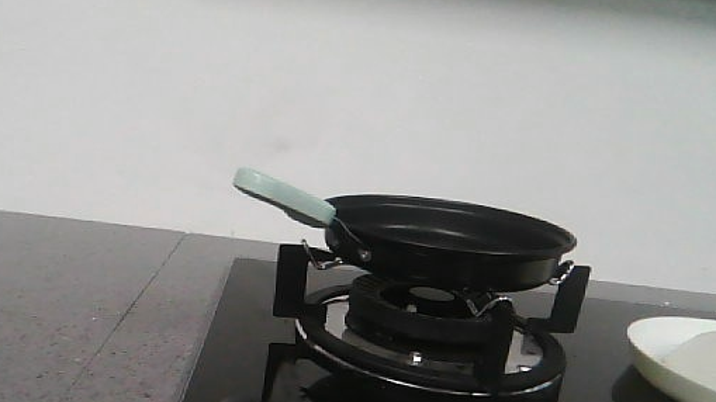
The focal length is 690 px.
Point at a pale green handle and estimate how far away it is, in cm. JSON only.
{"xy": [286, 196], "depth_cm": 36.1}
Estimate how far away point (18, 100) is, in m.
0.703
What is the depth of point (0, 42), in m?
0.684
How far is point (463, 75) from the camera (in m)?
0.676
